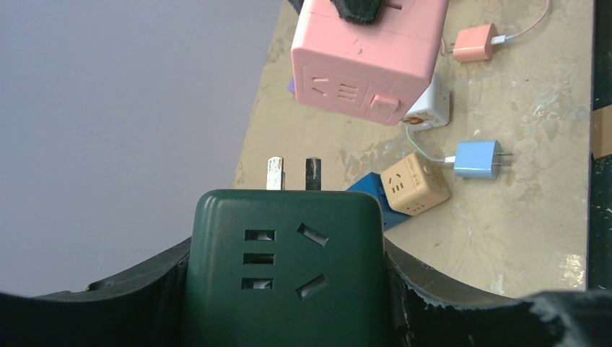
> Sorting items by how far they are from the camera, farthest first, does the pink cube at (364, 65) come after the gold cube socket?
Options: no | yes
yes
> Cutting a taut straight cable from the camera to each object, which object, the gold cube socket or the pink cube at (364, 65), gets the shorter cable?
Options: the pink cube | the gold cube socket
the pink cube
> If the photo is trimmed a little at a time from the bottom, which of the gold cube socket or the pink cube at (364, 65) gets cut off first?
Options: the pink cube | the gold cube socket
the gold cube socket
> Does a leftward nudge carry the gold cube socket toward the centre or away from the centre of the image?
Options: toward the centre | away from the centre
toward the centre
